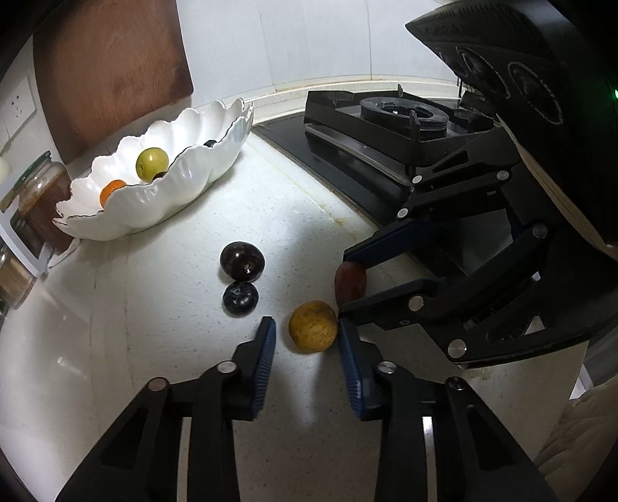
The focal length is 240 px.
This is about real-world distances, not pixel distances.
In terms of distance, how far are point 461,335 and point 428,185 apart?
9.2 cm

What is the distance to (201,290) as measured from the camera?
0.15 m

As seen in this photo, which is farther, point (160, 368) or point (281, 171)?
point (281, 171)

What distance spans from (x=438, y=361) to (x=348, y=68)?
572mm

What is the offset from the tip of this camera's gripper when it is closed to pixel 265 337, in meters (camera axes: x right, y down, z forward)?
(-0.018, -0.001, -0.029)

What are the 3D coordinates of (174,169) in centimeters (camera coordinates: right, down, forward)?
(-10.0, -7.0, 15.2)

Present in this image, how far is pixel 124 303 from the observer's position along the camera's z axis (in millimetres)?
153

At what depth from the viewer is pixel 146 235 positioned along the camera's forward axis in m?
0.20

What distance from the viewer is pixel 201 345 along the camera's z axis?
5.08 inches

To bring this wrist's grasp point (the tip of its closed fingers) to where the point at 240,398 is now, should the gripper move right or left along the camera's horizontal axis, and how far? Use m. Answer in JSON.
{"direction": "left", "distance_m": 0.021}

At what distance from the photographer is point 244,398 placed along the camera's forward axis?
0.07m

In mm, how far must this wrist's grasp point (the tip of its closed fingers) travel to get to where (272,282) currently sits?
39

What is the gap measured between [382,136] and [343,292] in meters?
0.16

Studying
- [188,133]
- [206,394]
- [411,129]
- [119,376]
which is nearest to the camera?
[206,394]

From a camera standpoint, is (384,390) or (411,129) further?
(411,129)

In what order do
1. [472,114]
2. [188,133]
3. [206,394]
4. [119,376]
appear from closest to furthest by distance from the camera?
1. [206,394]
2. [119,376]
3. [472,114]
4. [188,133]

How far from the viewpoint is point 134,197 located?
14.2cm

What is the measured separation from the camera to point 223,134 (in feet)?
0.96

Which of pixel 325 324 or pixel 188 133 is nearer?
pixel 325 324

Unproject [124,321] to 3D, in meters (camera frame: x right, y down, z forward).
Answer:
(-0.143, 0.047, 0.143)

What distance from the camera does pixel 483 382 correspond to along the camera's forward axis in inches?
3.70

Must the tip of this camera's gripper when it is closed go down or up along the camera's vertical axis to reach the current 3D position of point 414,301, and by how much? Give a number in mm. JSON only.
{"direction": "up", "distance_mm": 18}

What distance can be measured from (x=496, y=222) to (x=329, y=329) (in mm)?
183

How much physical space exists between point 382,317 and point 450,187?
76mm

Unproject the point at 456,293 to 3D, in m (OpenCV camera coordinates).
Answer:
(0.057, 0.012, 0.076)

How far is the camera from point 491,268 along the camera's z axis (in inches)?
2.63

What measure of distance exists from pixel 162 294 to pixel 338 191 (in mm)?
173
